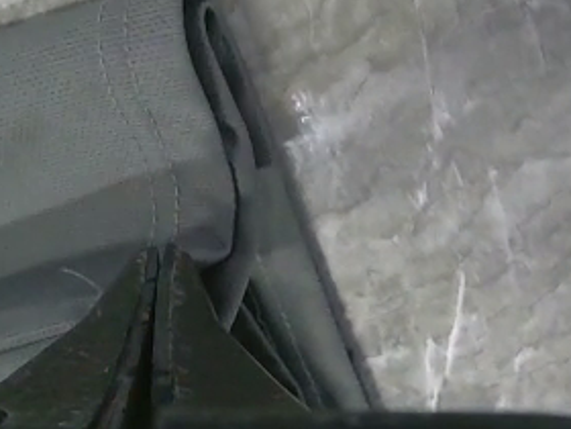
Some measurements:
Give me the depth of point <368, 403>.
around 8.9 inches
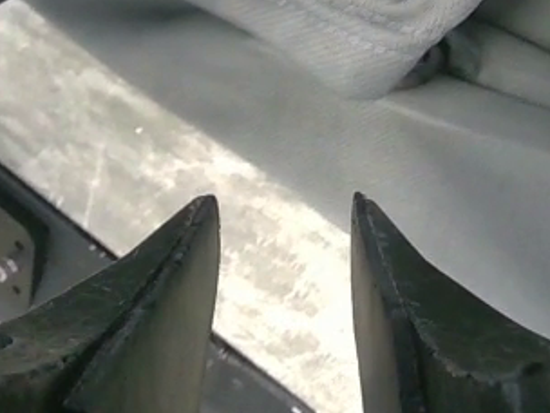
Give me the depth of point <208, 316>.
around 5.6 inches
